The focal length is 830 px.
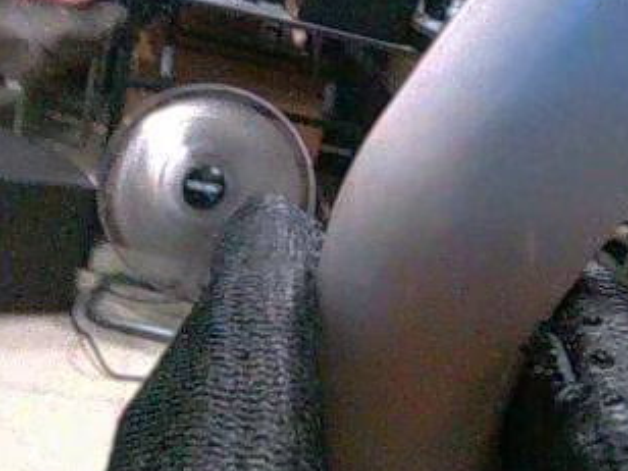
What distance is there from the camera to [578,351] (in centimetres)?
6.6

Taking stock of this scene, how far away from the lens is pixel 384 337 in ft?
0.235

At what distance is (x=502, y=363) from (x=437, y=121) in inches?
0.83

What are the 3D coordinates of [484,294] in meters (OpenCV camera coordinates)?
(0.014, 0.005, 0.068)

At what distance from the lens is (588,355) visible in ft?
0.214

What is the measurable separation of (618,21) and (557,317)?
0.96 inches

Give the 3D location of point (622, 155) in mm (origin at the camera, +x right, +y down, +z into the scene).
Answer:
(24, -6, 65)

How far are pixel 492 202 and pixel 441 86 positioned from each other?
1.1cm

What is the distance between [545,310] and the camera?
0.068 m

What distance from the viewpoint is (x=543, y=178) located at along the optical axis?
65 millimetres

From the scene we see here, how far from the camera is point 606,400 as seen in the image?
6.1cm

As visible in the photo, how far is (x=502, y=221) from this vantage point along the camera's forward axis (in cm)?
6.6

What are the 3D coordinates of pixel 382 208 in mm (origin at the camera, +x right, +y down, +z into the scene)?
(6, -2, 71)

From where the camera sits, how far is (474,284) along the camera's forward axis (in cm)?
6.8

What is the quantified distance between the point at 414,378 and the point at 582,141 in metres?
0.024

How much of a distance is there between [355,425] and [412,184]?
2.3 centimetres

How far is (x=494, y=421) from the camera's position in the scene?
2.90 inches
